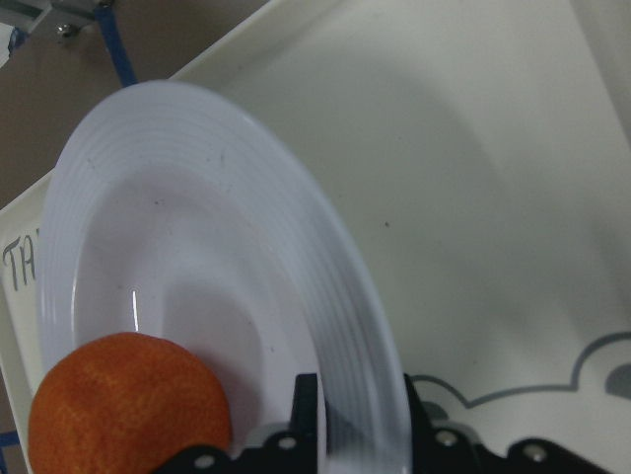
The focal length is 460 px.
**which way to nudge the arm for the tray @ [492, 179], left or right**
right

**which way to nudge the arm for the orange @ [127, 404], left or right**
left

